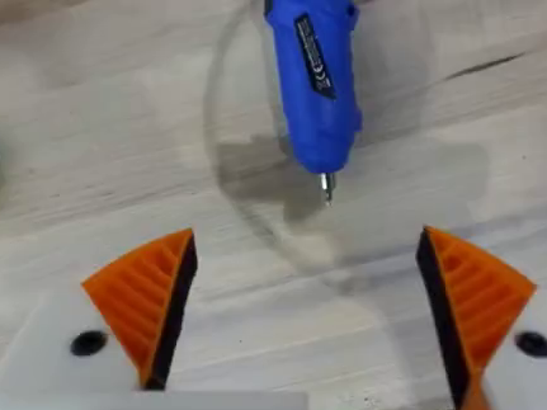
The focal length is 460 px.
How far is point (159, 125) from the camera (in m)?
0.326
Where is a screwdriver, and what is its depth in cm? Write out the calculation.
Location: (311, 24)
Endpoints: (282, 103), (356, 100)
Span in the image = √((356 - 282)² + (103 - 100)²) = 74 px
Real span ≈ 4.5 cm
Distance = focal length · real span / span in the image = 460 · 4.5 / 74 = 28.0 cm
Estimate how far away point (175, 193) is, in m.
0.341
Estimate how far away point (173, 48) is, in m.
0.311
